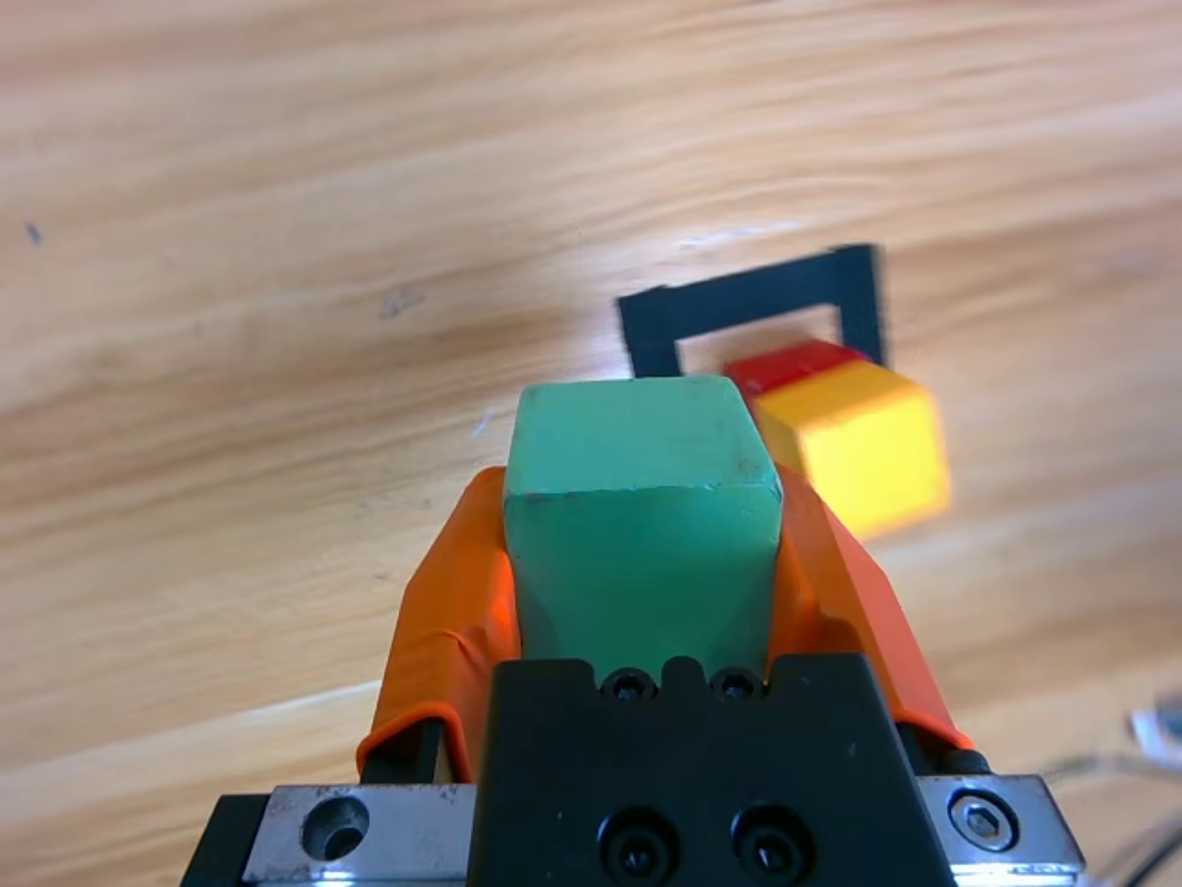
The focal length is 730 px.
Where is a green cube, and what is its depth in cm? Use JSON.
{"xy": [641, 527], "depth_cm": 10.7}
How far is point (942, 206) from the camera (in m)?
0.274
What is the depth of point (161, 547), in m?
0.275
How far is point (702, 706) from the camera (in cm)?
7.4
